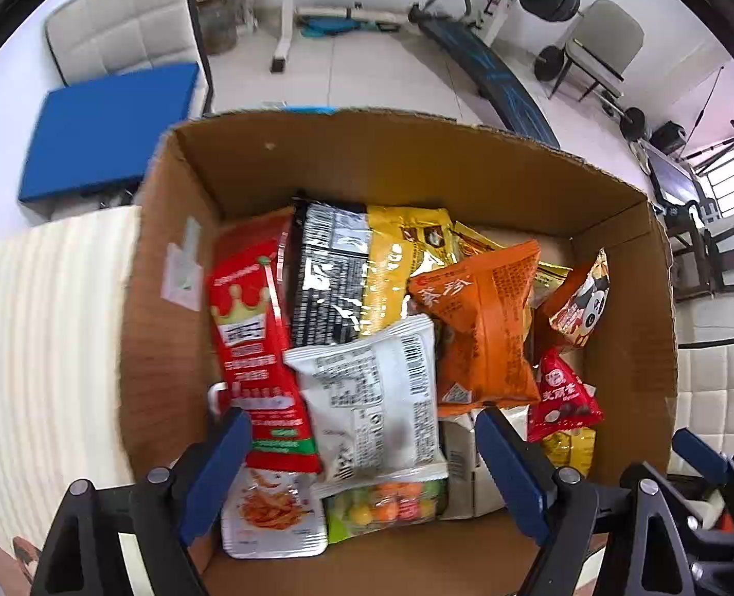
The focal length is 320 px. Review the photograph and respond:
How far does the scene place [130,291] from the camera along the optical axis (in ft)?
0.352

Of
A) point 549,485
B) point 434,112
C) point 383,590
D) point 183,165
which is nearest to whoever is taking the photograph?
point 549,485

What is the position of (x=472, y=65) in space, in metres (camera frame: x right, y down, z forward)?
(0.464, -1.031, 1.055)

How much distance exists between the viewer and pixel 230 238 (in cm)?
20.0

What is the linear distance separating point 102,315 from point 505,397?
31.3cm

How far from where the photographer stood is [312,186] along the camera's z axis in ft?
0.647

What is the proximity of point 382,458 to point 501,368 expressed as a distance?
82 mm

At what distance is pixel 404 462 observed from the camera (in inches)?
6.34

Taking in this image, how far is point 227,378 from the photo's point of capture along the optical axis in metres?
0.180

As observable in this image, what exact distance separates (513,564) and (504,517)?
59mm

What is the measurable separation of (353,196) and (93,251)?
0.244m

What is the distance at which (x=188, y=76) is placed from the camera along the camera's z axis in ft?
1.583

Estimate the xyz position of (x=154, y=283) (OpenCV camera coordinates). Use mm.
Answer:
(-101, -9, 125)

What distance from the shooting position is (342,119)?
5.62 inches

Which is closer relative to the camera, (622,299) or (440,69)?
(622,299)

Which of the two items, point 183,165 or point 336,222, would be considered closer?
point 183,165

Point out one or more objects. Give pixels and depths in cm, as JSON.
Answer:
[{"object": "white foil snack packet", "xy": [375, 400], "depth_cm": 16.0}, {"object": "brown cardboard box", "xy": [411, 179], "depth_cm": 19.4}]

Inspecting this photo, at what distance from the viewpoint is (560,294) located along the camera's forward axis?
182 mm
